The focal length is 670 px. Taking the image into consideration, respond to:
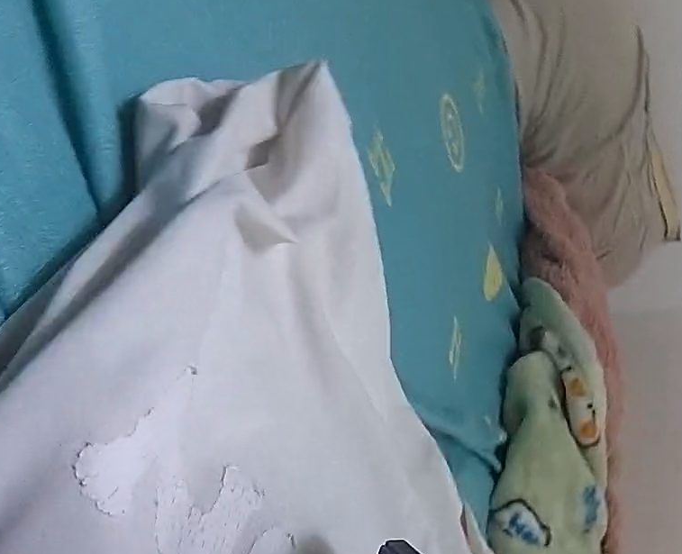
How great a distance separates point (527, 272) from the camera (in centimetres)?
95.0

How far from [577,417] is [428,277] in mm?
418

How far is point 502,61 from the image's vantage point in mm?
856

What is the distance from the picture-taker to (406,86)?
473 millimetres

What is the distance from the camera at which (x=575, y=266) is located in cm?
94.2

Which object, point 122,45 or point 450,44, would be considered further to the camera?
point 450,44

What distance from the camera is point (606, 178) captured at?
1046 mm

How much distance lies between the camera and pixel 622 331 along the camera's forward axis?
142.1 cm

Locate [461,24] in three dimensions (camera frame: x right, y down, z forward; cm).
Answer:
(14.6, -29.5, 73.7)

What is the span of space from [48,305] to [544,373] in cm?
71.9

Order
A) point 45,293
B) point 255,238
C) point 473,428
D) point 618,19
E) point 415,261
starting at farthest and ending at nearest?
point 618,19, point 473,428, point 415,261, point 255,238, point 45,293

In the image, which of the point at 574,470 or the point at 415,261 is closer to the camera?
the point at 415,261

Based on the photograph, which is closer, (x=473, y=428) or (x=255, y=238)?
(x=255, y=238)

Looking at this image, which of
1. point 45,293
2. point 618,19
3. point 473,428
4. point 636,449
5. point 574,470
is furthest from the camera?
point 636,449

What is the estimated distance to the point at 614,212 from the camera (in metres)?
1.090

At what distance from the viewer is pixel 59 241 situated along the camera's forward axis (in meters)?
0.147

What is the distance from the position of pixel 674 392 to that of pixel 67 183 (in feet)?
4.388

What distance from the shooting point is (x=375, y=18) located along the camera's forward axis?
0.429 metres

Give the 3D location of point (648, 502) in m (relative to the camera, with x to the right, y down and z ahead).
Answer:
(0.555, 0.368, 1.050)

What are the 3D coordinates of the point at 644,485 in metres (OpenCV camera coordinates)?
(0.559, 0.348, 1.082)

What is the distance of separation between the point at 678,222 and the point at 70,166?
52.17 inches

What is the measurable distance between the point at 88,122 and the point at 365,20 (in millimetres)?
289

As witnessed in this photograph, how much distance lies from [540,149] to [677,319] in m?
0.657
